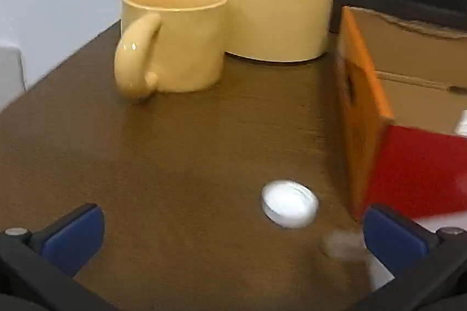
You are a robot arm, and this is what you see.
Input: Does nudging the white bottle cap at (x=290, y=203) on its right side, as the camera sees it, move it farther or closer, relative to the yellow mug? Answer in JSON.
Output: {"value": "closer"}
Input: If the white bottle cap at (x=290, y=203) and the yellow mug were accidentally swapped, on which side of the white bottle cap at (x=290, y=203) would the yellow mug then be, left or right? Answer in JSON.
Output: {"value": "right"}
Input: If the ratio of the length of the yellow mug to the length of the white bottle cap at (x=290, y=203) were reported as less than 1, would that be an error? Answer in JSON.
Output: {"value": "yes"}
Input: If only the right half of the picture were kept, would the part of the cardboard box at (x=408, y=80) be cropped out? Answer in JSON.
Output: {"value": "no"}
